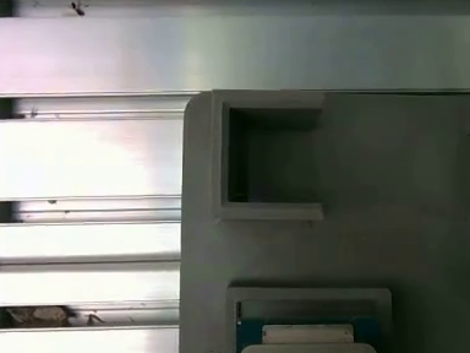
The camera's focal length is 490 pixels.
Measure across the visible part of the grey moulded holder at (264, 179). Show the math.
Real size ~ 3.8 cm
Edge pixels: (268, 92), (268, 220)
Apparent size = 220 - 92 = 128 px
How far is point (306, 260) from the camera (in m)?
0.18
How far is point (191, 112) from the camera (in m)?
0.18
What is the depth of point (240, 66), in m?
0.19
